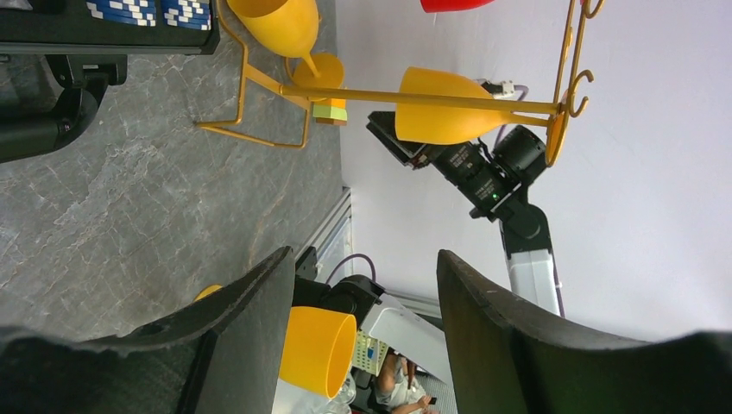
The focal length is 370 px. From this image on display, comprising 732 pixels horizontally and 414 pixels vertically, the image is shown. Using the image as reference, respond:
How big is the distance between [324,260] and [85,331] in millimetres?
490

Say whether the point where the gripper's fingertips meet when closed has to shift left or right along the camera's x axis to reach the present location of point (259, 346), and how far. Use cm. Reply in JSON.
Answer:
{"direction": "left", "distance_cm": 2.8}

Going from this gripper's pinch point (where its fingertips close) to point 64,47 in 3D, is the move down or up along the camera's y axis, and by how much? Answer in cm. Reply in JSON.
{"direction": "up", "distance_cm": 10.2}

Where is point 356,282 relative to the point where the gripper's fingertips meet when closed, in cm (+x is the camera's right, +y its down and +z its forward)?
(-2.2, 9.4, 41.8)

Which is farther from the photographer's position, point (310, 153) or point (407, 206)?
point (407, 206)

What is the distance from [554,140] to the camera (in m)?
0.35

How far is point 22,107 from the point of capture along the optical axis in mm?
222

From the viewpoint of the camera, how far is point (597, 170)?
674 mm

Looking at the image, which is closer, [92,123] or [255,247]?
[92,123]

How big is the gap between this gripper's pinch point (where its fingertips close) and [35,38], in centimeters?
19.2

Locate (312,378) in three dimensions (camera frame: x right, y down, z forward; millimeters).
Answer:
(-56, 160, 349)

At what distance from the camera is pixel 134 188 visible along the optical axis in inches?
12.00

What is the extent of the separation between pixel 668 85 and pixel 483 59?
288mm

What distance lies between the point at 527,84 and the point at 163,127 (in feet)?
1.87

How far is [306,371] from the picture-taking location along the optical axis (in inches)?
13.80

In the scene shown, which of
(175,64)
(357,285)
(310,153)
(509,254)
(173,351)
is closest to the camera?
(173,351)

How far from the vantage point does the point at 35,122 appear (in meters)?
0.21

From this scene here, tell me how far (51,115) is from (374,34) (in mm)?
562

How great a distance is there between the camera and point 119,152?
0.943ft

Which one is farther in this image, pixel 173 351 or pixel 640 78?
pixel 640 78

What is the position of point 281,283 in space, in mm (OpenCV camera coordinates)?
(-29, 24, 121)

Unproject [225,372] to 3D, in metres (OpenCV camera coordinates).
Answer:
(-0.029, 0.033, 0.075)

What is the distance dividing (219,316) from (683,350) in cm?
7.8

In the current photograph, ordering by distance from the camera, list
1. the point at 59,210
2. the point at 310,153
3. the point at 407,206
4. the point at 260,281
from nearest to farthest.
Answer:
the point at 260,281 → the point at 59,210 → the point at 310,153 → the point at 407,206

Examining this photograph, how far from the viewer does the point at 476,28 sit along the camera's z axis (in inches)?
24.57

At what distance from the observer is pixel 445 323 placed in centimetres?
12.7

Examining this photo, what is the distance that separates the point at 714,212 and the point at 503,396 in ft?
2.67
